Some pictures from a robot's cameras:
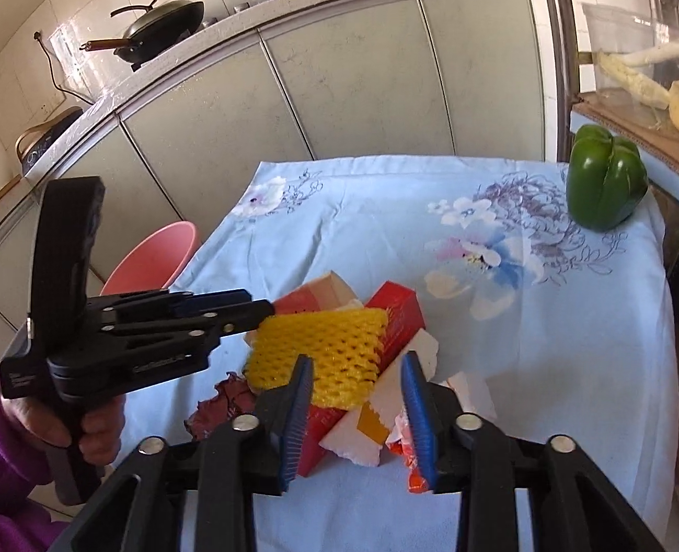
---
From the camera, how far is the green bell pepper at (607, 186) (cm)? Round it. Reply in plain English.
Looking through the camera, the green bell pepper at (607, 186) is about 18 cm away.
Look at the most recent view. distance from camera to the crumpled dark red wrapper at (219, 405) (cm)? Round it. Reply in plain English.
In camera coordinates, the crumpled dark red wrapper at (219, 405) has a depth of 19 cm.
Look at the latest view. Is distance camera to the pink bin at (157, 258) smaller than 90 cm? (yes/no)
Yes.
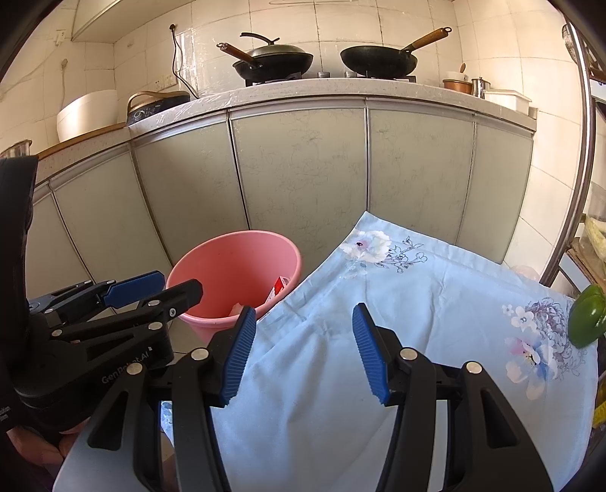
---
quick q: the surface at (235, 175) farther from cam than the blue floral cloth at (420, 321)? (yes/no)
Yes.
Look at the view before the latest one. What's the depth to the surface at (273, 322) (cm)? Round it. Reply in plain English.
Seen from the camera, the surface at (273, 322) lies at a depth of 20 cm.
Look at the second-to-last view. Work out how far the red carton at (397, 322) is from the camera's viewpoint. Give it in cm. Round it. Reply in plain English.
The red carton at (397, 322) lies at roughly 20 cm from the camera.
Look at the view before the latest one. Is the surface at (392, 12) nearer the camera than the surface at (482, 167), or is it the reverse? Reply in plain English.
Out of the surface at (392, 12) and the surface at (482, 167), closest to the camera is the surface at (482, 167).
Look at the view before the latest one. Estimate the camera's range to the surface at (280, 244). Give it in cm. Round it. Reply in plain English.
The surface at (280, 244) appears at a camera distance of 36 cm.
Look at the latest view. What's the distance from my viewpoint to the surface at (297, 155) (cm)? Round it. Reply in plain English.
Seen from the camera, the surface at (297, 155) lies at a depth of 66 cm.
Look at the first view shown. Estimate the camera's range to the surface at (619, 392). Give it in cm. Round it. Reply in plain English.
The camera sees the surface at (619, 392) at a depth of 14 cm.
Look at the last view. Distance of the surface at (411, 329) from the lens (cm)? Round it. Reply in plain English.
The surface at (411, 329) lies at roughly 24 cm from the camera.
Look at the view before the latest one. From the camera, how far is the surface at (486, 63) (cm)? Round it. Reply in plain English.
The depth at the surface at (486, 63) is 70 cm.
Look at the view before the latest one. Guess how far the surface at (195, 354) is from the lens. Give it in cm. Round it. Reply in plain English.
The surface at (195, 354) sits 15 cm from the camera.
